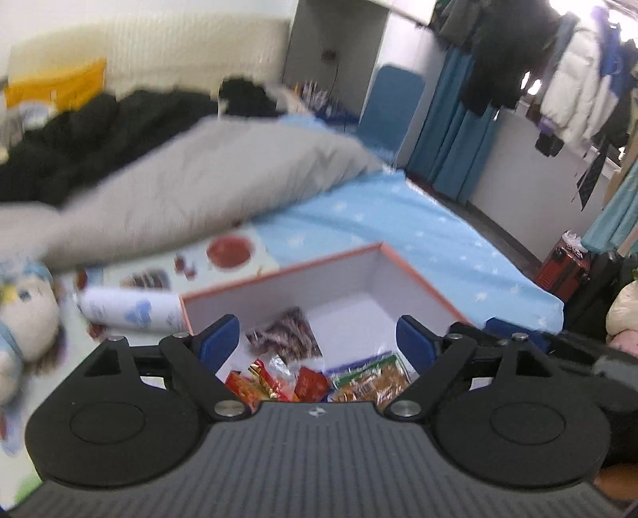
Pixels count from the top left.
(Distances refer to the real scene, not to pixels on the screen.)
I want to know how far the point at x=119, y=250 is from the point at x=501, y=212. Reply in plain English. Somewhere around 95.6 inches.
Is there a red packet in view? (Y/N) Y
